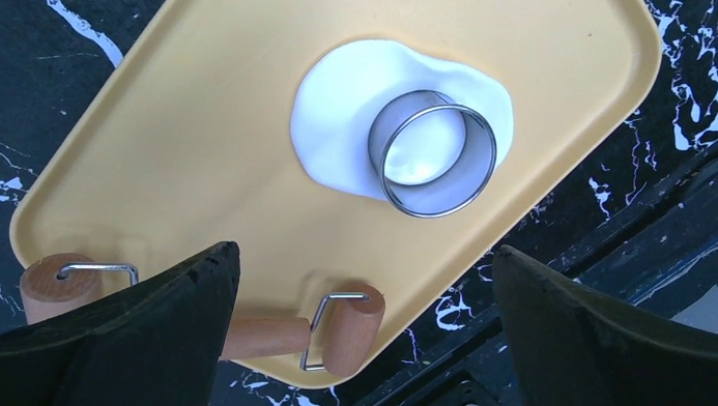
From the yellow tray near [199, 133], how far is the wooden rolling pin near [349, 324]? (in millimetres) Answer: They're about 135 millimetres apart.
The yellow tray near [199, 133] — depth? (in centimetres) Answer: 21.9 centimetres or so.
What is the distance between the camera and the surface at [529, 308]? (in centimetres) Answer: Roughly 11.4 centimetres from the viewpoint.
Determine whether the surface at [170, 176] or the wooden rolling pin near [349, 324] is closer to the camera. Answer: It looks like the surface at [170, 176] is nearer.
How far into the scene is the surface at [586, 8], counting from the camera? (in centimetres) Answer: 23.1 centimetres from the camera.
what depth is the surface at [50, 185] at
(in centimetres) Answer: 21.5 centimetres.
